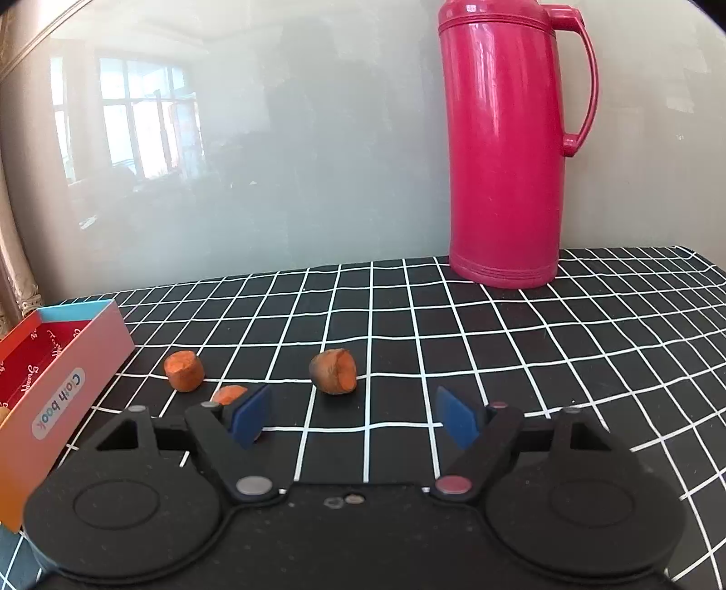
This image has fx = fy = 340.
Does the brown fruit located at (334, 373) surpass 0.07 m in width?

no

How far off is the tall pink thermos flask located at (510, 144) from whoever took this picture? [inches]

10.5 in

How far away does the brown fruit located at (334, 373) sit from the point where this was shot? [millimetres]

211 mm

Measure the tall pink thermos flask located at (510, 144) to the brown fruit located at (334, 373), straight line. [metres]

0.258 m

